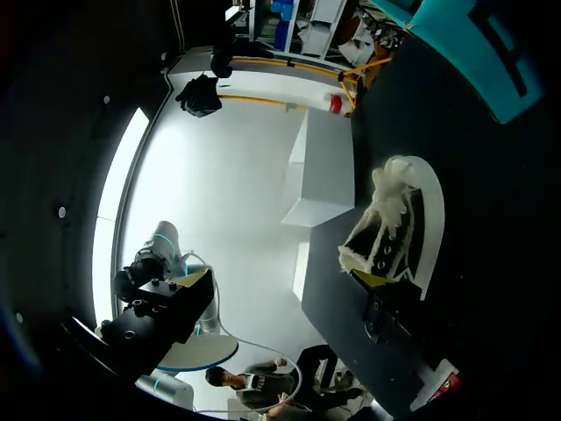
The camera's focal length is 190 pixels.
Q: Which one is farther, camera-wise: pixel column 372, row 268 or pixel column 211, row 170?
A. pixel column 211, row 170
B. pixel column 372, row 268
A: A
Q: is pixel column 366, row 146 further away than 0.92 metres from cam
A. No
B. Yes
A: A
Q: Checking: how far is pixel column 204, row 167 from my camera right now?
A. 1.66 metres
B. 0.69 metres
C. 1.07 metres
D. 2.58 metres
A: A
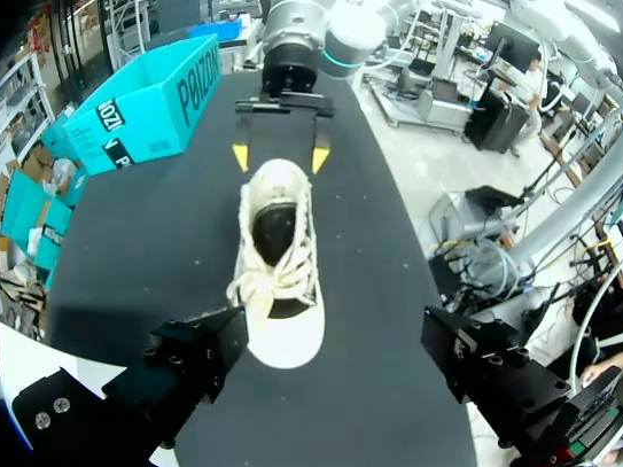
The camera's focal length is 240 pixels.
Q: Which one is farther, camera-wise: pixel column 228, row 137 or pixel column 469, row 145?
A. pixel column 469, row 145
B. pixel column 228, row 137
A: A
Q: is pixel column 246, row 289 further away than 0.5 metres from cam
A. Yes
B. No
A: B
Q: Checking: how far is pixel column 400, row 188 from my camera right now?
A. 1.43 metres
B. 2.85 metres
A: A
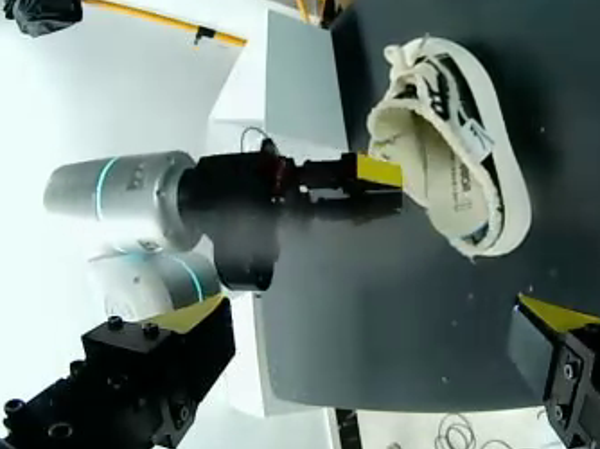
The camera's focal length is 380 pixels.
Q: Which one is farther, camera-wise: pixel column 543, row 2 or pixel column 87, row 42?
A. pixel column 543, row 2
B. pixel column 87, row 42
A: B
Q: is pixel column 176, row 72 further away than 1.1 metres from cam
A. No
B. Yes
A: B
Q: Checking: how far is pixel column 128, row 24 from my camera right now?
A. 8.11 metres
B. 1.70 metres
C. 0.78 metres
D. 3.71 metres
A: B
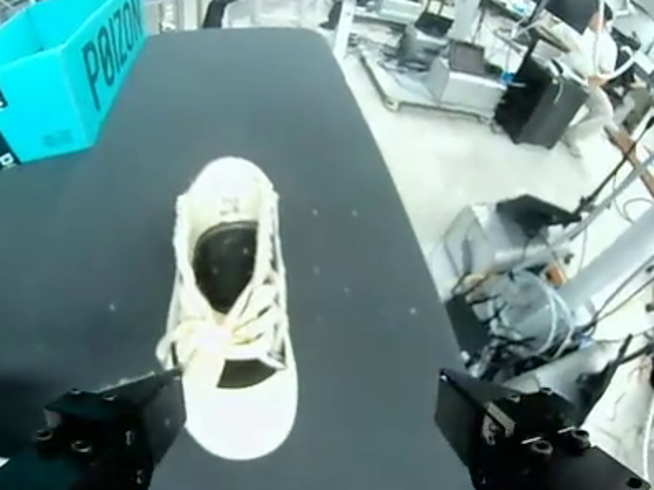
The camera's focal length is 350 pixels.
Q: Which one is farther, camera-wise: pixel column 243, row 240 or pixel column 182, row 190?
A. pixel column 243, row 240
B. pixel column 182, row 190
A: B
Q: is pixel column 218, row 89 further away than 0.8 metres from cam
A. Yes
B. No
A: B
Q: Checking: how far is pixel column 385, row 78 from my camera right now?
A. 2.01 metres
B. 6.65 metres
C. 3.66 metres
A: A
